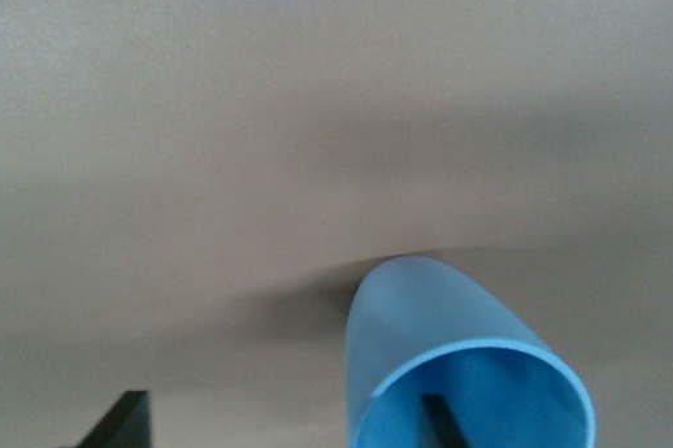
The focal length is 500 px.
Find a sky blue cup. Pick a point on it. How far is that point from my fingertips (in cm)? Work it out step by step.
Where the fingertips would meet: at (288, 409), depth ≈ 16.4 cm
Sky blue cup: at (429, 331), depth ≈ 15.8 cm
Forward = object depth − fingertip depth = 15.8 − 16.4 = -0.6 cm
Right of the fingertips ≈ 4.5 cm
Down from the fingertips ≈ -2.7 cm
Straight-line distance = √(forward² + right² + down²) = √((-0.6)² + 4.5² + (-2.7)²) = 5.3 cm
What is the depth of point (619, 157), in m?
0.237
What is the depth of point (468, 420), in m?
0.211
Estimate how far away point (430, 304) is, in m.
0.179
